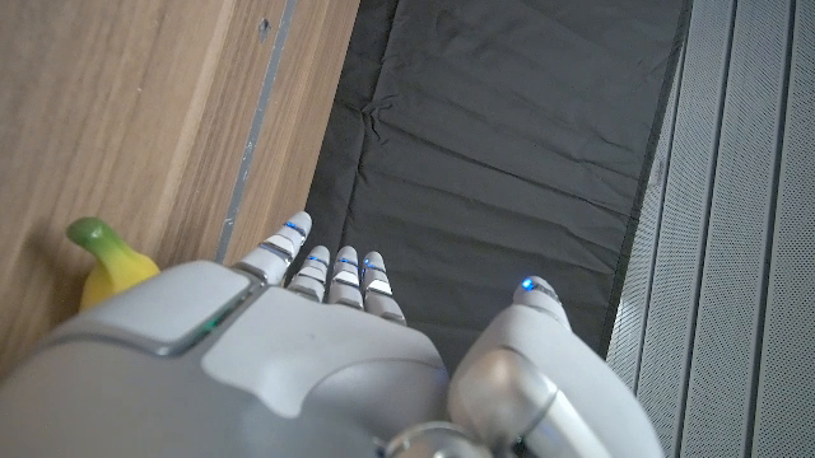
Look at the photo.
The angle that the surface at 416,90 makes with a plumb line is 8°.
